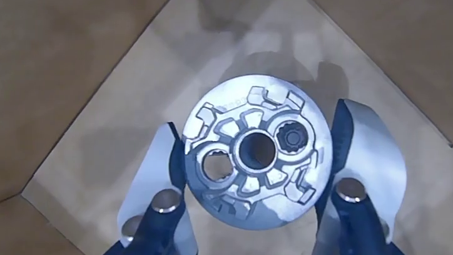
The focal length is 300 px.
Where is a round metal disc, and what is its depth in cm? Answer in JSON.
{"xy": [256, 171], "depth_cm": 10.4}
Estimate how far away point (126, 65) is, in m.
0.180
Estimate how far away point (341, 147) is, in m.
0.102
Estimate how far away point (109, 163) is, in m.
0.191
